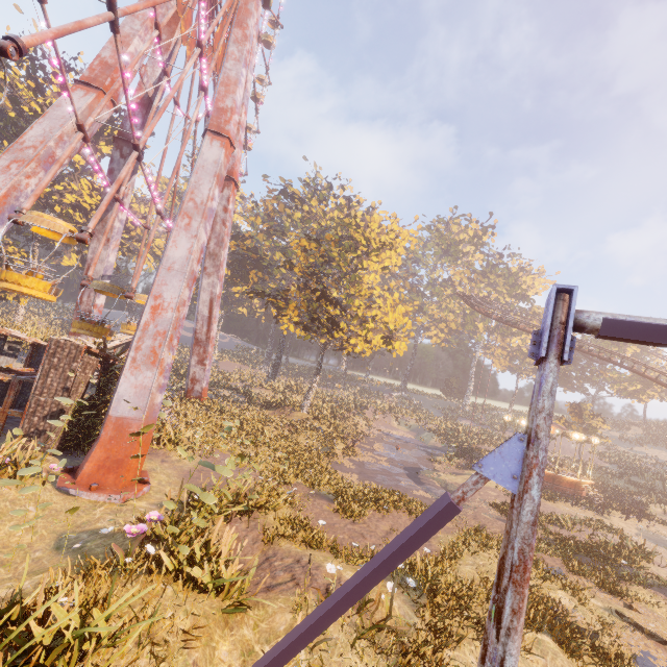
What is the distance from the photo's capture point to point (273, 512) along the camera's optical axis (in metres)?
11.0

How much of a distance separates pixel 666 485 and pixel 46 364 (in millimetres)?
51388

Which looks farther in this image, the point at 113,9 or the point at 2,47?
the point at 113,9

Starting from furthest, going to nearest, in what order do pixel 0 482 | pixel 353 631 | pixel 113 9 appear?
1. pixel 113 9
2. pixel 353 631
3. pixel 0 482

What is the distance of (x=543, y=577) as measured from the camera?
1109 centimetres

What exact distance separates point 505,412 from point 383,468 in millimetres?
58170

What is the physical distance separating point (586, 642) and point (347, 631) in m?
7.44

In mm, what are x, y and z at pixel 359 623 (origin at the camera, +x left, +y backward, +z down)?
(-514, -6719, 5847)

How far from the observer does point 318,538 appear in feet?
32.1

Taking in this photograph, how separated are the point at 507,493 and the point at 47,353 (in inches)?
1002

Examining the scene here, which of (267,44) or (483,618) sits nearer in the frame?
(483,618)

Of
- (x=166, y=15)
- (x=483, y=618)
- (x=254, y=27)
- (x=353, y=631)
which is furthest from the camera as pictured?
(x=254, y=27)

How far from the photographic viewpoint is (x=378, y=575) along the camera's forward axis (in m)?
2.05

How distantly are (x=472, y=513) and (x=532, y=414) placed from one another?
60.0 feet

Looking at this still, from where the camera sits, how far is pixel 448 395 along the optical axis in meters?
68.2

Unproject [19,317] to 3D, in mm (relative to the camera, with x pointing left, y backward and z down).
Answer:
(38571, -40938, -1983)

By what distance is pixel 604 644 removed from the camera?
30.1ft

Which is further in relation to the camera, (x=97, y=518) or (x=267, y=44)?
(x=267, y=44)

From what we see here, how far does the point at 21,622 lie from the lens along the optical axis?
16.0 feet

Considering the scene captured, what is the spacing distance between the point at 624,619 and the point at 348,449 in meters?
17.0

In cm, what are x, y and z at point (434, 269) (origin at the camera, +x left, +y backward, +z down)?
(-2149, -7125, -1369)

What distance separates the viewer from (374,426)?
41.3 metres

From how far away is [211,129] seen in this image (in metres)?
16.6
